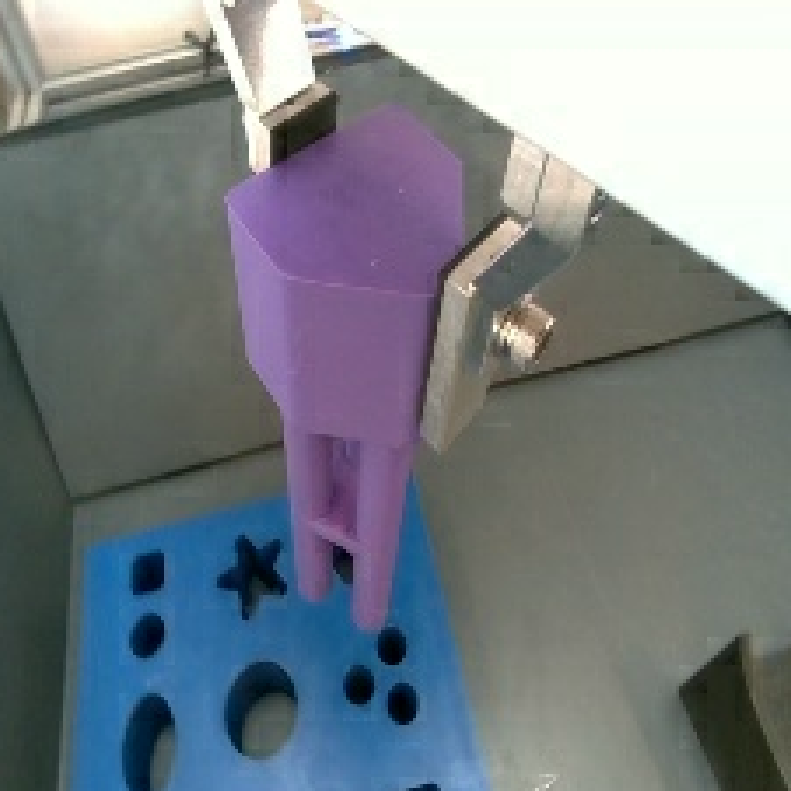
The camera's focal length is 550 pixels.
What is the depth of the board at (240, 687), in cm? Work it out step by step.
True span: about 23.7 cm
Endpoints: (71, 687), (463, 687)
Span in the image = 463 - 71 = 392 px
Distance from the camera = focal length * true span / span in the image = 550 * 23.7 / 392 = 33.3 cm
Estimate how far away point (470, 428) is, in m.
0.461
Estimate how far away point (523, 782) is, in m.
0.341
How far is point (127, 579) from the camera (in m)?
0.364
